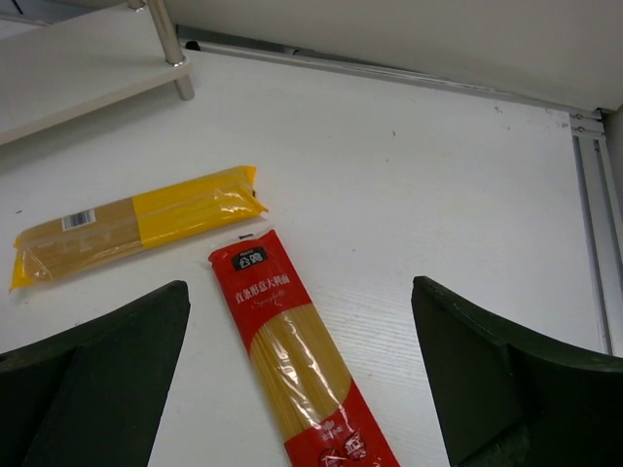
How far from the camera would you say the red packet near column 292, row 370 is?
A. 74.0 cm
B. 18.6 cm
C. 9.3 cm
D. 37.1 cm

D

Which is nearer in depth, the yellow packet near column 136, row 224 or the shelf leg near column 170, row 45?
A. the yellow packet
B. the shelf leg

A

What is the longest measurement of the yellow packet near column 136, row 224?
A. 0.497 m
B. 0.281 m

B

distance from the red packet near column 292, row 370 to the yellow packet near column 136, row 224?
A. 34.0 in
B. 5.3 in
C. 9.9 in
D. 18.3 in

C

